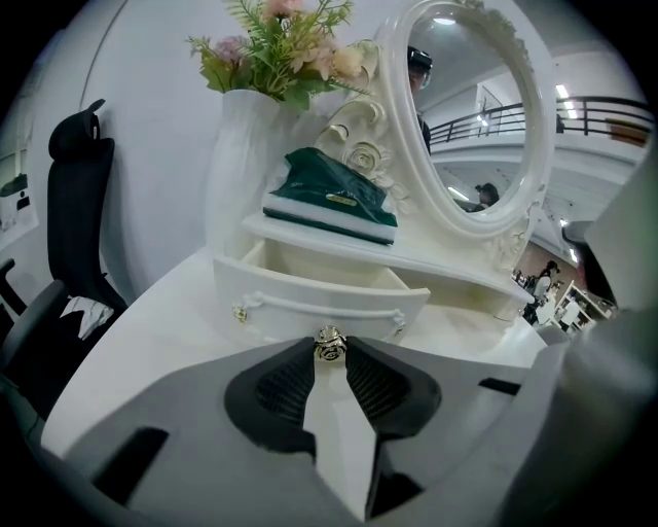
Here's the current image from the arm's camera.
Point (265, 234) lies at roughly 5.9 inches from the camera.
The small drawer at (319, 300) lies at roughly 4.2 inches from the camera.
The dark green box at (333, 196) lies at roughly 6.0 inches from the camera.
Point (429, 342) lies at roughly 7.6 inches from the camera.
